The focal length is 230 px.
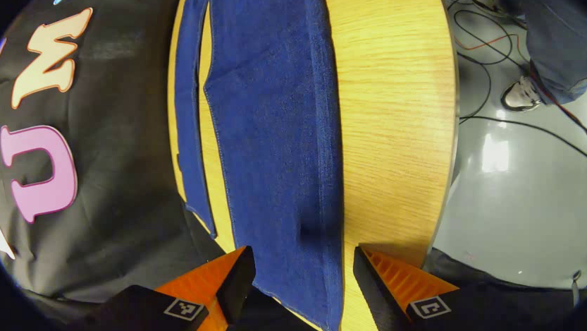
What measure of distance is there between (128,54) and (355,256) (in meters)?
0.774

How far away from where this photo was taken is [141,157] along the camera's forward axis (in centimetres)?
60.6

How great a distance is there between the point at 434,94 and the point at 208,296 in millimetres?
139

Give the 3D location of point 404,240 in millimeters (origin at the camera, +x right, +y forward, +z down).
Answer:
(59, 105, 46)

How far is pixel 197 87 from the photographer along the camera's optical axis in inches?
13.10

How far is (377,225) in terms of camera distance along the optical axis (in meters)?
0.118

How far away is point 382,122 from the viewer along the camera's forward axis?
10.3 centimetres

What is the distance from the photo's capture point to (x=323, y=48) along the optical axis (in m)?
0.116

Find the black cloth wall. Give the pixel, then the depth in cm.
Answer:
(113,135), 51.8 cm

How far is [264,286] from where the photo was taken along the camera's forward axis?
265 mm

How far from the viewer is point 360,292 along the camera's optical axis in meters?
0.140

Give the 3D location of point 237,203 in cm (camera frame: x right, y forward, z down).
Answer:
(-6.8, 26.4, 5.2)

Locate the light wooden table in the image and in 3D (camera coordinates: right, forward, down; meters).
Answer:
(396, 113), at (0.048, 0.096, -0.028)

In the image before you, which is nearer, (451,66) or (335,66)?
(451,66)

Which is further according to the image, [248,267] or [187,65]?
[187,65]

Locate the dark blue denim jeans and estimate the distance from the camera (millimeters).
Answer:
(275, 113), 169 millimeters

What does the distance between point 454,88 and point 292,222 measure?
15.6 centimetres

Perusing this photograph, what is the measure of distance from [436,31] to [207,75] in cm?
30.0

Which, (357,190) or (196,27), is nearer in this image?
(357,190)

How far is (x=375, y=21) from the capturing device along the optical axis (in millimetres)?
88
